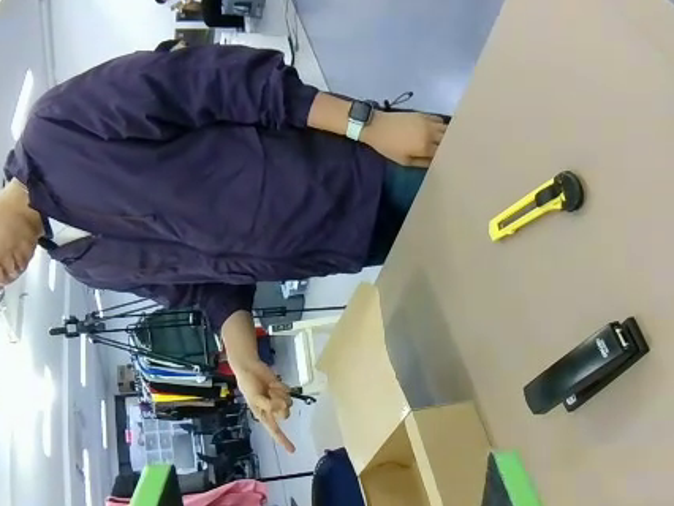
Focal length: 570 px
distance between the point at (361, 185) and the knife at (537, 203) = 38.1 cm.
the point at (298, 2) depth value = 389.6 cm.
spatial distance the point at (581, 358) to the point at (655, 457) = 10.5 cm.
the point at (361, 185) vs the knife at (537, 203) farther = The point at (361, 185).
more distant of the point at (371, 220) / the point at (581, 358) = The point at (371, 220).
nearer the camera, the point at (408, 78) or the point at (655, 457) = The point at (655, 457).
